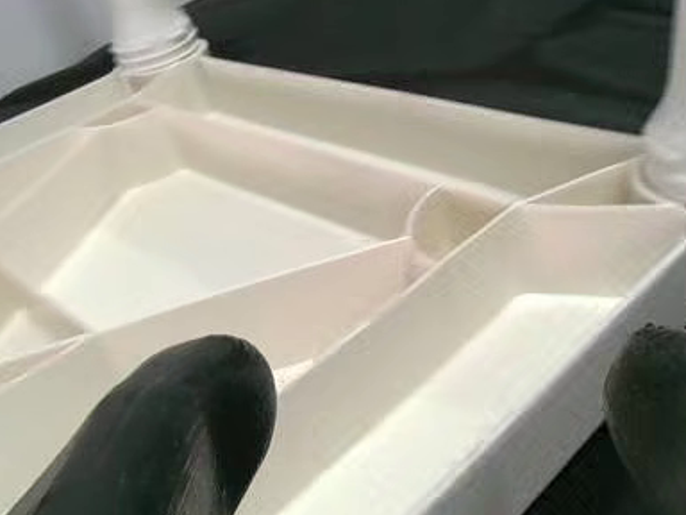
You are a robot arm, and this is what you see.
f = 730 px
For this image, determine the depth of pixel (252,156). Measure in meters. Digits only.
0.314
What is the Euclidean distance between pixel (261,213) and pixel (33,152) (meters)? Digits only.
0.115
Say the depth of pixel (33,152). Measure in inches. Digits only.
13.2
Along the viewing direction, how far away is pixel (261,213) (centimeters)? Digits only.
29.7
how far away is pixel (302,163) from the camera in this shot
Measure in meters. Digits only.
0.291
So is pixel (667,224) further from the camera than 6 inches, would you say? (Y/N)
Y.
